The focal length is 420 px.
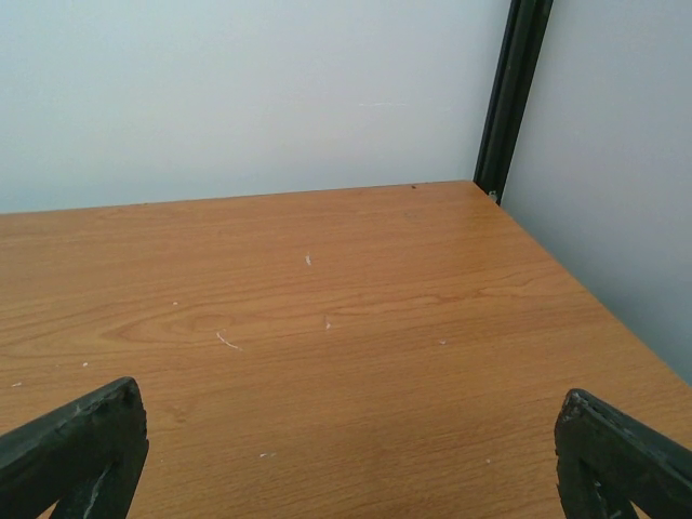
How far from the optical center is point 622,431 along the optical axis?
73 mm

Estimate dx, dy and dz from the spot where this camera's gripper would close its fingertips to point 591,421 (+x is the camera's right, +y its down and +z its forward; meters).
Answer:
(0.047, -0.001, -0.014)

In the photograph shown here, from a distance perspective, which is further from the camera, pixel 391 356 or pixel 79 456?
pixel 391 356

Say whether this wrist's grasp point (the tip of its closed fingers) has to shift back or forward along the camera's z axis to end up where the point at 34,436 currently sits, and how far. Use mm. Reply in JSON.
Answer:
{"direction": "back", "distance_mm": 30}

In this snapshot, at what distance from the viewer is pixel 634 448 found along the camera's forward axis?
0.070m

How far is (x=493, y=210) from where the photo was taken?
0.438 metres

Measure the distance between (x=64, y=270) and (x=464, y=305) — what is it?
31.5 cm

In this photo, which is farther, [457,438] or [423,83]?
[423,83]

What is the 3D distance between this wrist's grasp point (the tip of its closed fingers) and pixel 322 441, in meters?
0.140

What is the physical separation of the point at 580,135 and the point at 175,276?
15.02 inches

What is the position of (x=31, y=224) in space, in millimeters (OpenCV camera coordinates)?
(-294, -31, 392)

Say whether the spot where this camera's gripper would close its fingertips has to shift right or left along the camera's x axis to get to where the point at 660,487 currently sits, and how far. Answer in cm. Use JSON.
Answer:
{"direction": "right", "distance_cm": 4.7}

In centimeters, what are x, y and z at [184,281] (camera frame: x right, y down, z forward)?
(-12.5, 1.9, 32.7)

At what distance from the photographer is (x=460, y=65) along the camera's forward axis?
0.453 metres

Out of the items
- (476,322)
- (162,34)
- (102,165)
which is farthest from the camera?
(102,165)

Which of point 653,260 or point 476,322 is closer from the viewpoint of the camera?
point 476,322

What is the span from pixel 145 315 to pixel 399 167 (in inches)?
12.95

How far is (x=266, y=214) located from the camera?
0.419 meters

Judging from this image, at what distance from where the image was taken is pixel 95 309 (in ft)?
0.978

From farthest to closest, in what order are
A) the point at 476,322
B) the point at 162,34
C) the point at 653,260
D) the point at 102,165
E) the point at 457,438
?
the point at 102,165 > the point at 162,34 > the point at 653,260 > the point at 476,322 > the point at 457,438

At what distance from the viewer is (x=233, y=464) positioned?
208 mm

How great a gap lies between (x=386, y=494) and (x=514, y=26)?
44.7 centimetres

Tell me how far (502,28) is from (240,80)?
27.7cm

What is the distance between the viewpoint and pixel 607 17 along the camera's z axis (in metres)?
0.352

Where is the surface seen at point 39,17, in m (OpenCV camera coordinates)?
(-0.259, -0.203, 0.354)

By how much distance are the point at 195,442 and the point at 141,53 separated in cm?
34.6

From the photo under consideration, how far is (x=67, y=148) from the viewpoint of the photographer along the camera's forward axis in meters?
0.417
